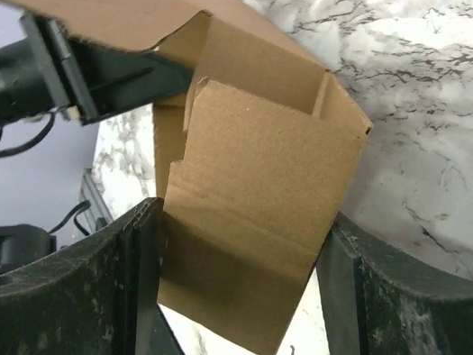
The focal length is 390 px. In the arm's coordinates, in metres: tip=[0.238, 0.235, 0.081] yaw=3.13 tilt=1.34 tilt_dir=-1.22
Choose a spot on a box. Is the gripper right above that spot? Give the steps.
Box: at (261, 136)
Spot straight below the gripper: (362, 217)
Error right in the image ≈ 0.039 m (as if seen from straight overhead; perspective puts the point's pixel left of the landing spot)
Error up in the image ≈ 0.013 m
Image right, in the arm's axes = (cos(yaw), sin(yaw)) = (cos(3.13), sin(3.13)) = (-1.000, 0.012)
Image up, in the arm's axes = (-sin(yaw), cos(yaw)) = (-0.012, -1.000)
Move = error right · image right + error up · image up = 0.039 · (-1.000, 0.012) + 0.013 · (-0.012, -1.000) = (-0.039, -0.013) m
New position = tip + move = (0.238, 0.235) + (-0.039, -0.013) = (0.199, 0.222) m
Distance to move = √((-0.039)² + (-0.013)²) = 0.041 m
Lined up (within 0.02 m)? 0.041 ≥ 0.02, so no
